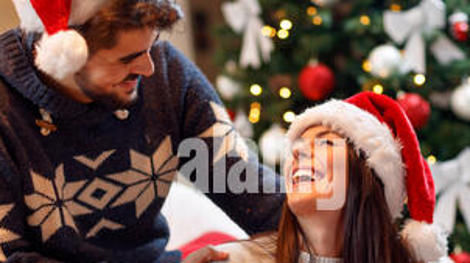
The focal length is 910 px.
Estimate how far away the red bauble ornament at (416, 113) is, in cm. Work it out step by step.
Opposite edges: (405, 92), (425, 125)
True span ≈ 11.6 cm
Span in the image = √((425 − 405)² + (125 − 92)²) = 39 px
Distance = focal length × true span / span in the image = 910 × 11.6 / 39 = 270.7 cm
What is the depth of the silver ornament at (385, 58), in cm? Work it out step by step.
Opposite edges: (367, 61), (402, 61)
True span ≈ 10.9 cm
Span in the image = 402 − 367 = 35 px
Distance = focal length × true span / span in the image = 910 × 10.9 / 35 = 283.4 cm
